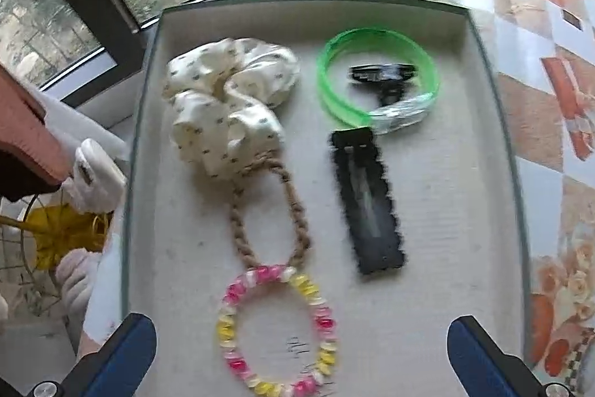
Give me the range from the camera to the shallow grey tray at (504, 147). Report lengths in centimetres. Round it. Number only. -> 17
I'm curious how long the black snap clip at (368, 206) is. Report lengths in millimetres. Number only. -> 82
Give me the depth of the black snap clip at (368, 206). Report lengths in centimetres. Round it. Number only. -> 19
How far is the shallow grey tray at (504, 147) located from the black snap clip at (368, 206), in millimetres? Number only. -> 88
